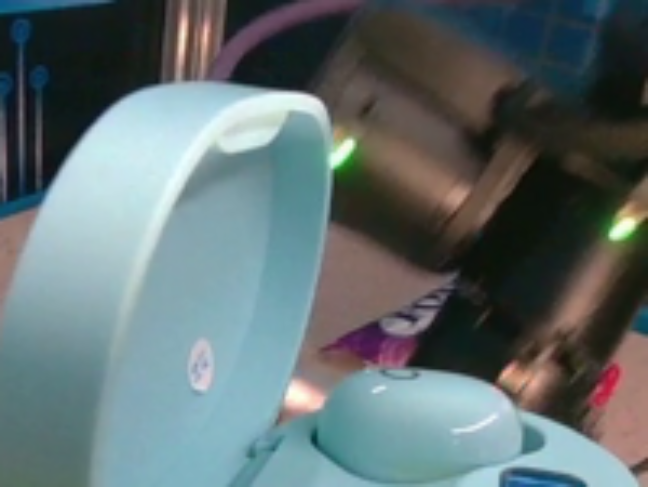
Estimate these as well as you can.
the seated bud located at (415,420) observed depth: 3.2 in
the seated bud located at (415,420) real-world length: 0.8 in
